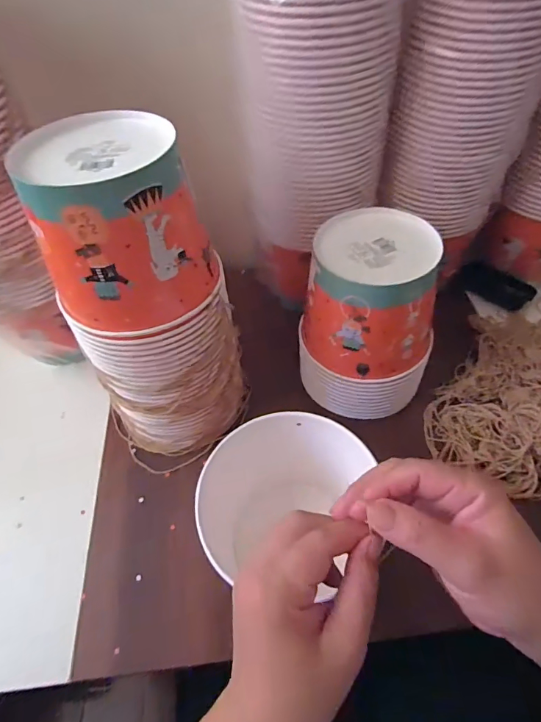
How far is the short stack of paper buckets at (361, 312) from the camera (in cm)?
50.3
